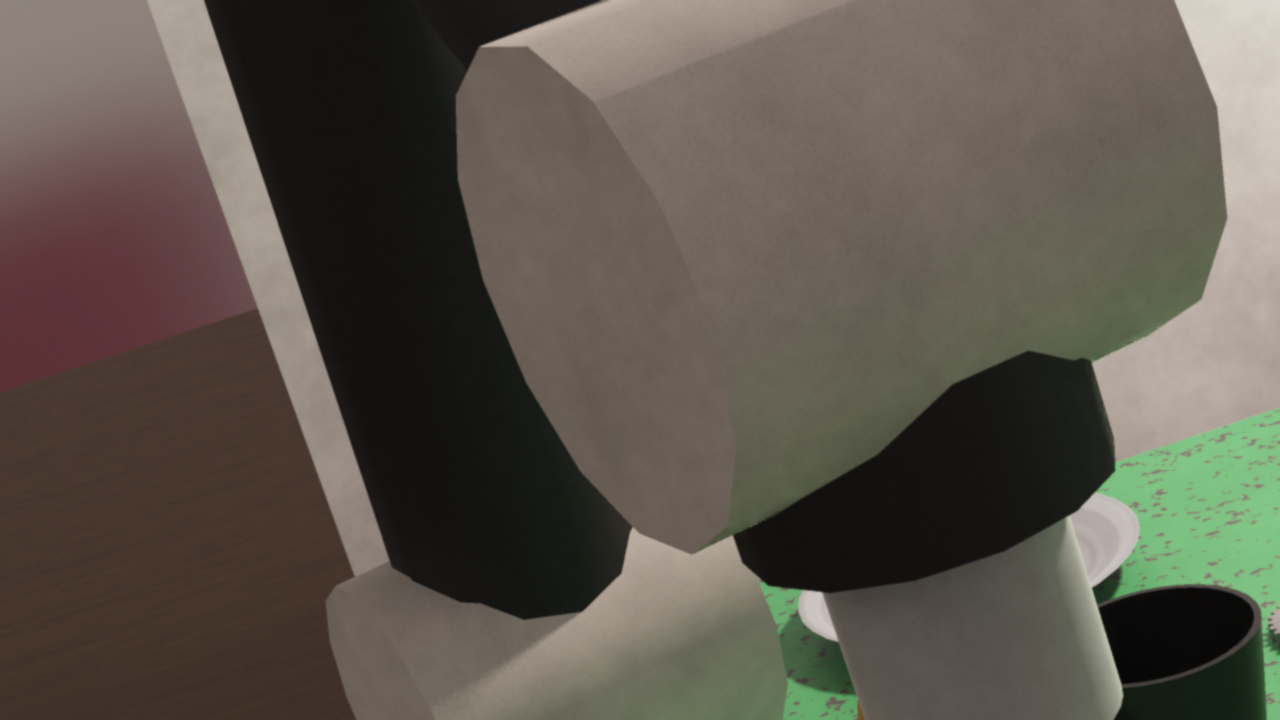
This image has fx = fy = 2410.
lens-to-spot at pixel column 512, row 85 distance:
18.4 inches.
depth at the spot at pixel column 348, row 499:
65.5 inches.
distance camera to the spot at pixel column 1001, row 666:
19.6 inches.
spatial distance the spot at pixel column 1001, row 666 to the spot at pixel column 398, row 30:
11.8 inches.
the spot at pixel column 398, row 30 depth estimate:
27.8 inches.
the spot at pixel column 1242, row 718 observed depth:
37.7 inches.
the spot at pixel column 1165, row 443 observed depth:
67.9 inches.
